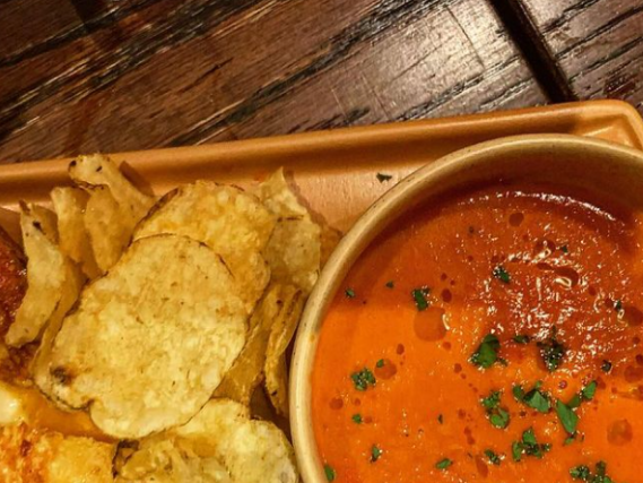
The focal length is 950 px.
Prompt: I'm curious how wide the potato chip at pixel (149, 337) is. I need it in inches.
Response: 2.0 inches

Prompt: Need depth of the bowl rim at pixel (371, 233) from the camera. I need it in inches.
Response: 10.1 inches

